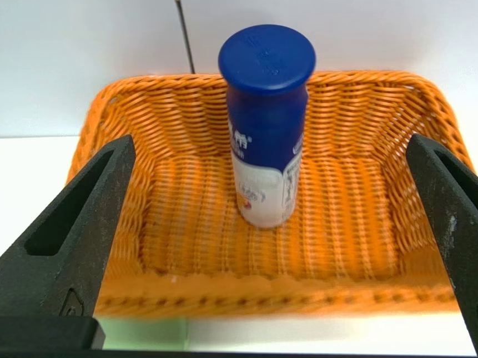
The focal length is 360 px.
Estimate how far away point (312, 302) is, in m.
0.215
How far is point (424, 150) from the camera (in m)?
0.106
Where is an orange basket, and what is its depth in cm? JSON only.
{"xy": [347, 260], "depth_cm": 30.7}
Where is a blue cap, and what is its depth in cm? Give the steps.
Pixel: (266, 55)
Opposite edges: (218, 59), (315, 59)
Size in pixels = 315 - 218 = 97 px
True size ≈ 5.1 cm
Depth = focal length × true size / size in pixels = 360 × 5.1 / 97 = 18.9 cm
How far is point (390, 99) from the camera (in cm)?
32.0
